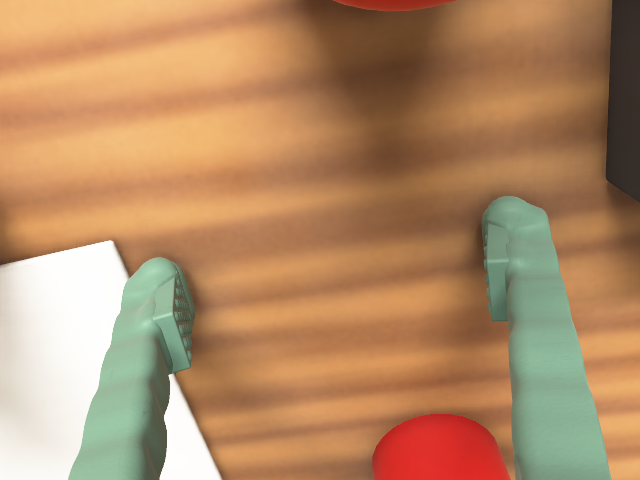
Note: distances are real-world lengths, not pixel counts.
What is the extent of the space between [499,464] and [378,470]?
45 millimetres

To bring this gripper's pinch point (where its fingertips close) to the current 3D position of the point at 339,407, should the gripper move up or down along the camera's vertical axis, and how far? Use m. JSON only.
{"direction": "down", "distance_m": 0.058}

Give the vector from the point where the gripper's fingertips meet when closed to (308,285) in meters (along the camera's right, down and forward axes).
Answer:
(-0.008, 0.009, 0.005)

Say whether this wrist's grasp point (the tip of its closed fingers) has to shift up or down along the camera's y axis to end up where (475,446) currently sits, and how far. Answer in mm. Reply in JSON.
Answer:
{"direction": "down", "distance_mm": 68}

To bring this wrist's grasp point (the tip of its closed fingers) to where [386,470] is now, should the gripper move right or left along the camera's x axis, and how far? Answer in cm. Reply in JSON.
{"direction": "right", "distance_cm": 2.1}

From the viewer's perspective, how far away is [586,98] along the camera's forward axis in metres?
0.150

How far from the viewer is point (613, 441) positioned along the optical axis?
20.7 centimetres

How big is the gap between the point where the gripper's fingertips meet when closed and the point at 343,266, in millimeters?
4

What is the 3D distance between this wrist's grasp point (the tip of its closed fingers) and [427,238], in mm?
32

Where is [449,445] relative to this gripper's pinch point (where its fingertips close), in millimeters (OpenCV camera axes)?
(43, 67, 15)

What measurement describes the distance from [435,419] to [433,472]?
0.079 ft

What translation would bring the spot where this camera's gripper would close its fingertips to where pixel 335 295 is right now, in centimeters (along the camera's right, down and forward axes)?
(0.1, 1.2, 0.6)

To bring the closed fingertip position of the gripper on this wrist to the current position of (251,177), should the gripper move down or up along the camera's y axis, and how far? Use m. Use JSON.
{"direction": "up", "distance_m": 0.026}

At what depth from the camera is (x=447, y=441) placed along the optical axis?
190mm

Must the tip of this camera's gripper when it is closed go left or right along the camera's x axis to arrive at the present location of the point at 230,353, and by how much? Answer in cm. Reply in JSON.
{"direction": "left", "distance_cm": 3.7}

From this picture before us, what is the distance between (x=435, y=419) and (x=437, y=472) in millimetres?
24

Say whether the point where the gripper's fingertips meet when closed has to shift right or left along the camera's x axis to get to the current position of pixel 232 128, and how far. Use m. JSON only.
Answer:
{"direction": "left", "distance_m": 0.030}

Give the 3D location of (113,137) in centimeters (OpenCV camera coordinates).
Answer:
(-6.2, -3.1, 15.7)

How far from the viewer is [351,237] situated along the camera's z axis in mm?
170

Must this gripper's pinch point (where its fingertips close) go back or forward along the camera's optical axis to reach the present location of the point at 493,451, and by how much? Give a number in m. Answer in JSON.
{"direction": "forward", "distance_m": 0.021}
